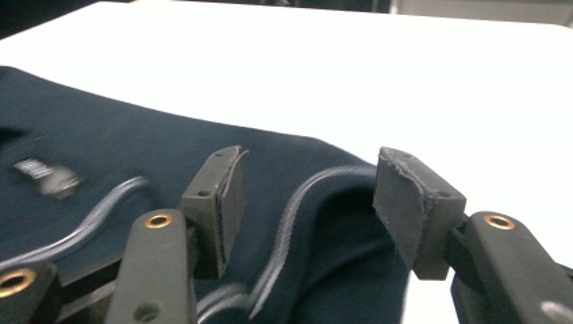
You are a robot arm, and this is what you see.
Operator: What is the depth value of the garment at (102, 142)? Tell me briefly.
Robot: I'd estimate 236 millimetres.
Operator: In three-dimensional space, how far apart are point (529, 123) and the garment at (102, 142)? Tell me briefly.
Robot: They're about 341 millimetres apart.
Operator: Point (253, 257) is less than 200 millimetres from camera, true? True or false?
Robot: true
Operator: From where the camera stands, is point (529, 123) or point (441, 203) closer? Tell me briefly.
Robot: Looks like point (441, 203).
